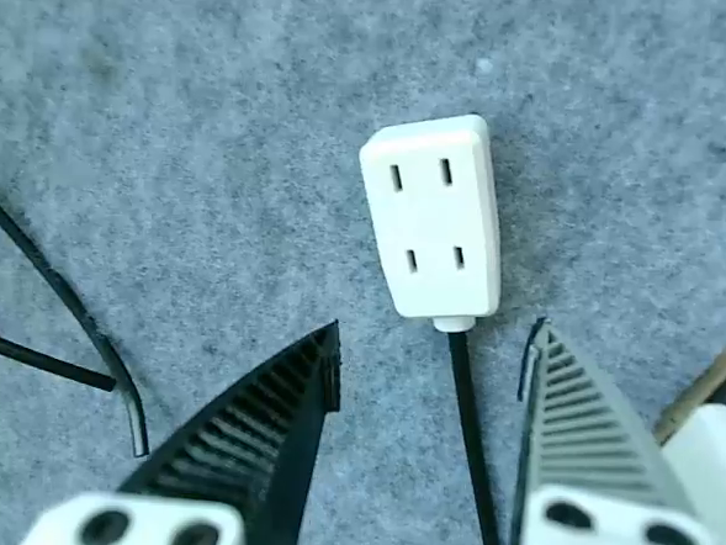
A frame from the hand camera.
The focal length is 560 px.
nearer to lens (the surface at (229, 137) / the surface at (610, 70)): surface at (610, 70)
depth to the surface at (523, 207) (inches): 5.7
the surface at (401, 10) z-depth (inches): 5.4
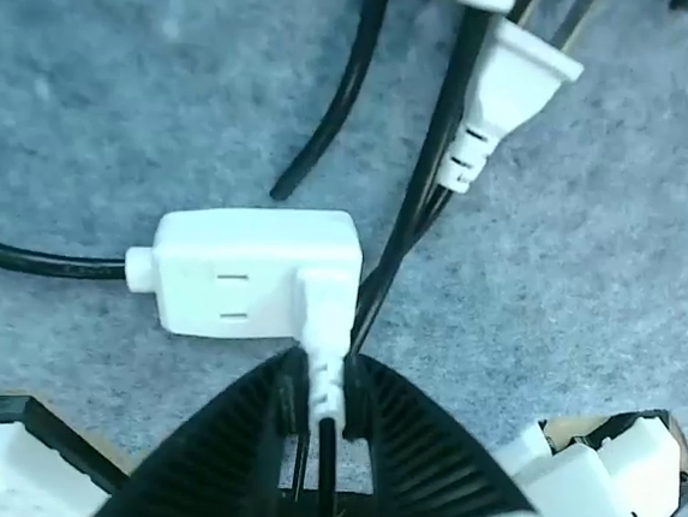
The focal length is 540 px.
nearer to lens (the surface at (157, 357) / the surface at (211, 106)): surface at (211, 106)
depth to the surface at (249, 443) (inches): 3.7
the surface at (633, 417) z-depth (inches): 7.6
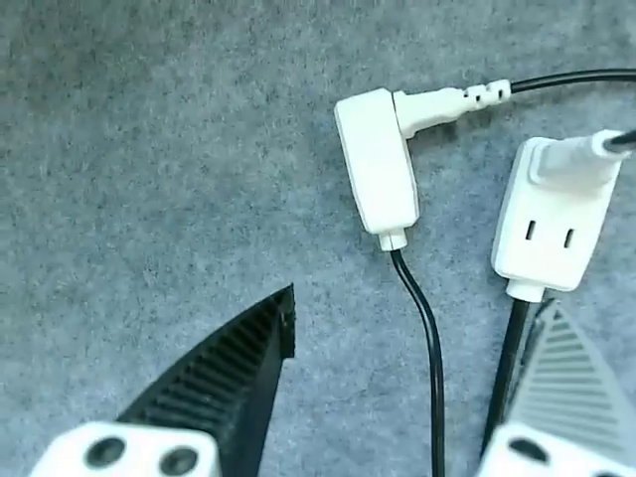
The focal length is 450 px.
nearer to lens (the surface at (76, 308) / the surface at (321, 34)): surface at (321, 34)
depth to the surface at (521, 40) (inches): 6.3
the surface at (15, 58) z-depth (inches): 8.9
